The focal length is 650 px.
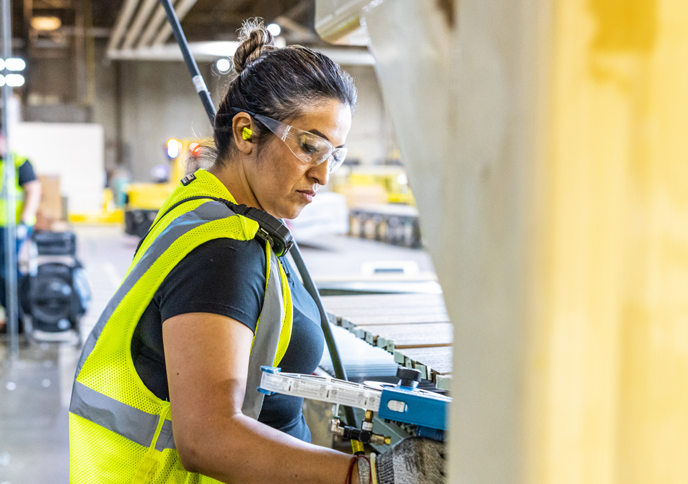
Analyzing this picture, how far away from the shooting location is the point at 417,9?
0.55 metres

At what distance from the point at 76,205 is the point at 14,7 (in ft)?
19.7

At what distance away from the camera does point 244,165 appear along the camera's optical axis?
1.33m

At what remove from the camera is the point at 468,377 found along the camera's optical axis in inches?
18.5

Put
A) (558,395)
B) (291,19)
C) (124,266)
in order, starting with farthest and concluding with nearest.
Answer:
(291,19) → (124,266) → (558,395)

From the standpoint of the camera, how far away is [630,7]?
0.38 meters

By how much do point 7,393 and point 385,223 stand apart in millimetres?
8537

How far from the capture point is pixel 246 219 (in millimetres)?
1119

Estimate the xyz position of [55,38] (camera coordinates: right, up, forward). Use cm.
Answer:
(-794, 559, 1795)

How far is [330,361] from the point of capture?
6.77 ft

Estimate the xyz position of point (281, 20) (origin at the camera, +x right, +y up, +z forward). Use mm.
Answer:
(-1429, 5091, 15000)

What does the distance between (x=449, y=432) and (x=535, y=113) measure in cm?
26

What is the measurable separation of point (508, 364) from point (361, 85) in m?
21.2

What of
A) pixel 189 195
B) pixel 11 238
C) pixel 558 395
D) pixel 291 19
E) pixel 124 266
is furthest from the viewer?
pixel 291 19

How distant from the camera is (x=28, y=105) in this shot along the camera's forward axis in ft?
58.7

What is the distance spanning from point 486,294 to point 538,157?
4.0 inches

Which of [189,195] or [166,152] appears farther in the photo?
[166,152]

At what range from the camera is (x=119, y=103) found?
19.7 meters

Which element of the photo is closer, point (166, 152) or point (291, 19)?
point (166, 152)

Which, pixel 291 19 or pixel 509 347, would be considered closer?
pixel 509 347

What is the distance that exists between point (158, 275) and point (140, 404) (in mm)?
238

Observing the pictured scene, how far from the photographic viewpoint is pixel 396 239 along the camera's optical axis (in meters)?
12.1

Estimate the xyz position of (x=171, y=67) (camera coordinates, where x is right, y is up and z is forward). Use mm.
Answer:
(-5251, 5313, 19875)
